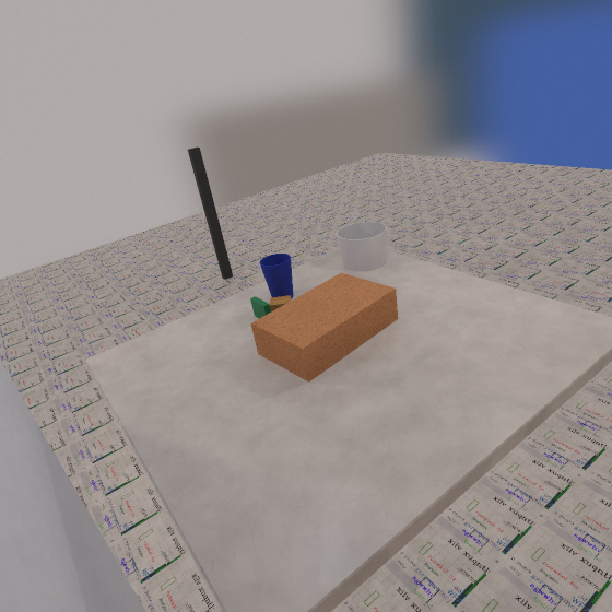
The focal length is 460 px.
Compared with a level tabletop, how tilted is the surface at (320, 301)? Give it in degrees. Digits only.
0

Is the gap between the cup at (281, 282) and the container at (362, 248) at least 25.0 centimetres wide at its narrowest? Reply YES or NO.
NO

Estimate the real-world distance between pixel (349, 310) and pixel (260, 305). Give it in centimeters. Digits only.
22.4

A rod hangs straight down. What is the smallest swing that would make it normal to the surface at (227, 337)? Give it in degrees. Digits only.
0

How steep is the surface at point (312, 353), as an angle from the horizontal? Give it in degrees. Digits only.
90

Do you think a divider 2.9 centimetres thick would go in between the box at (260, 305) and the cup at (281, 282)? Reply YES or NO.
YES

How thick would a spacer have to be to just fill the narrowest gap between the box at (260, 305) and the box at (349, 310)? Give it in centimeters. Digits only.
7.3

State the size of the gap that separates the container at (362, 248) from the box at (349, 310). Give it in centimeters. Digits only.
14.4

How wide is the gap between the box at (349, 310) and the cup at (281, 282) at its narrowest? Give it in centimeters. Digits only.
11.0

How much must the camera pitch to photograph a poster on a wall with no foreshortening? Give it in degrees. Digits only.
28

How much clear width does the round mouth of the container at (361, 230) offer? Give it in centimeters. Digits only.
12.0

